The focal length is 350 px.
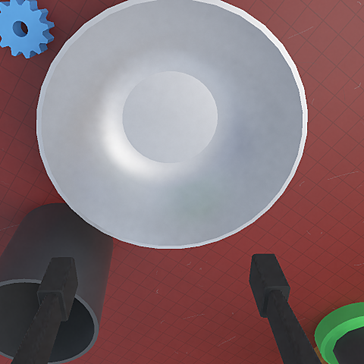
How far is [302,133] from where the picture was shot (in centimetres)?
22.9

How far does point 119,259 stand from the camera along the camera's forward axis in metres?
0.338

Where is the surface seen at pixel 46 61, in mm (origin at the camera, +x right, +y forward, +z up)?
(-97, 247, 87)

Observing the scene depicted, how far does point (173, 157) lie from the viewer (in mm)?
285

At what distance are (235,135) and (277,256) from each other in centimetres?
14.2

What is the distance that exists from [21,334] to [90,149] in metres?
0.160

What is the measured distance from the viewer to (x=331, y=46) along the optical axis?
0.255 meters

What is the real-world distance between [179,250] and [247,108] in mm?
152

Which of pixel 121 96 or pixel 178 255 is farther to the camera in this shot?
pixel 178 255

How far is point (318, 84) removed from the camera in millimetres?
268

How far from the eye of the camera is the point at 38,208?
30.2cm

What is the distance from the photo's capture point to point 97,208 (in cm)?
26.1

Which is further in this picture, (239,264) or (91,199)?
(239,264)

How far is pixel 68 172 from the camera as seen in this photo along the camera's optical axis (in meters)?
0.247

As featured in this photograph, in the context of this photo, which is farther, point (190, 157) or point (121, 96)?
point (190, 157)

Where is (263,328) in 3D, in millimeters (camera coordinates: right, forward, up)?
(91, 397, -165)

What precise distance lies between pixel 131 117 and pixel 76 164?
54 mm
